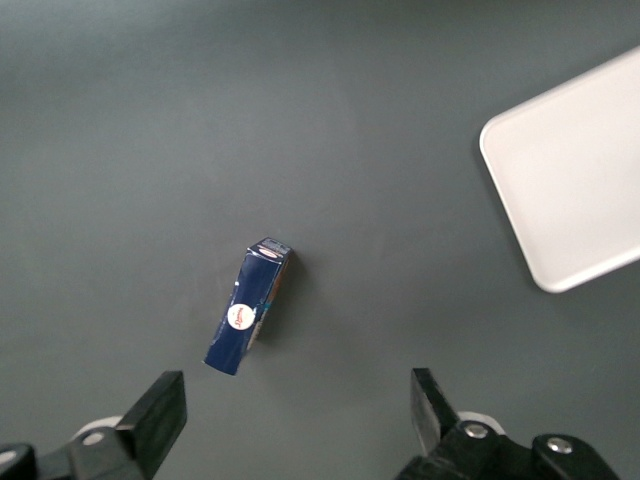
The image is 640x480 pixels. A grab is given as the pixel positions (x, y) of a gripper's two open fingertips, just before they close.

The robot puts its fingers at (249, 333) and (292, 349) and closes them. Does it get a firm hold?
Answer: No

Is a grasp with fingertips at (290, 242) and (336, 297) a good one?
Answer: No

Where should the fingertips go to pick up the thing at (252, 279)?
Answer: [[223, 298], [269, 317]]

